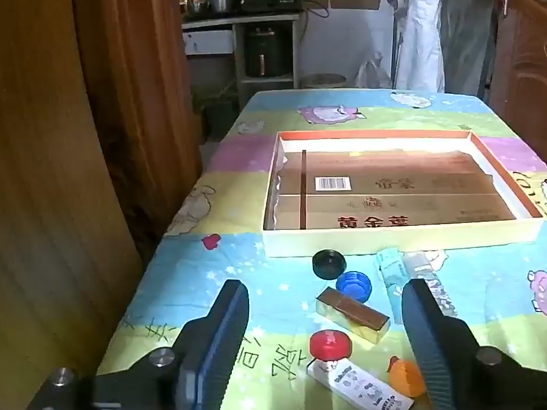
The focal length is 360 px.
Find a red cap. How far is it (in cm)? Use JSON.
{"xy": [329, 345], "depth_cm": 23.9}
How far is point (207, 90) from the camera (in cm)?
201.5
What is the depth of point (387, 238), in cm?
33.2
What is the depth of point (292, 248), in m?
0.334
